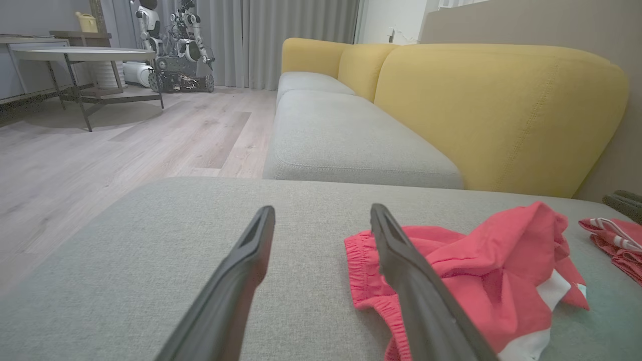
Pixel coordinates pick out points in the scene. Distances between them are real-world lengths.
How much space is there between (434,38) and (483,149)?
1.16m

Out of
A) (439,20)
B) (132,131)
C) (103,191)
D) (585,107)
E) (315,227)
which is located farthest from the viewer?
(132,131)

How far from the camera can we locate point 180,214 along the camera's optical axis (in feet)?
1.11

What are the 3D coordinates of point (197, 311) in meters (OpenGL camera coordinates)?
(-0.031, -0.030, -0.061)

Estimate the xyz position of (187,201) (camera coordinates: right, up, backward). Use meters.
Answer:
(-0.203, -0.015, -0.370)

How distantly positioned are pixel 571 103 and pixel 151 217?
877 millimetres

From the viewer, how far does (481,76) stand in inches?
28.04

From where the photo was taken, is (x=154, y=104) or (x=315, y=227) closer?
(x=315, y=227)

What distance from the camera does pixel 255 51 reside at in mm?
3245

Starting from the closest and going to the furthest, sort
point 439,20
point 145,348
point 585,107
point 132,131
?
point 145,348 → point 585,107 → point 439,20 → point 132,131

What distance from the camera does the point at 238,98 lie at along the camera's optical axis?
2.78m

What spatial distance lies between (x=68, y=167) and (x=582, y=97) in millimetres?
1891

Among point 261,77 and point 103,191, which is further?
point 261,77

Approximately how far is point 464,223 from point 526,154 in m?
0.41

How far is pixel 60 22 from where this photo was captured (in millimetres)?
2025

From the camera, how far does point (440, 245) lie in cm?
26.0

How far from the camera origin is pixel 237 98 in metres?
2.77

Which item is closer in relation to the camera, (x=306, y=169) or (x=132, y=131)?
(x=306, y=169)

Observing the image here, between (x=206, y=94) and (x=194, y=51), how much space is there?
0.54m

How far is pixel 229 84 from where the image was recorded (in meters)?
3.39

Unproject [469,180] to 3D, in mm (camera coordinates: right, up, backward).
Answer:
(447, 33, -732)

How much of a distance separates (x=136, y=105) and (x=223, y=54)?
1546 millimetres

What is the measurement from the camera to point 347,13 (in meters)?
3.16
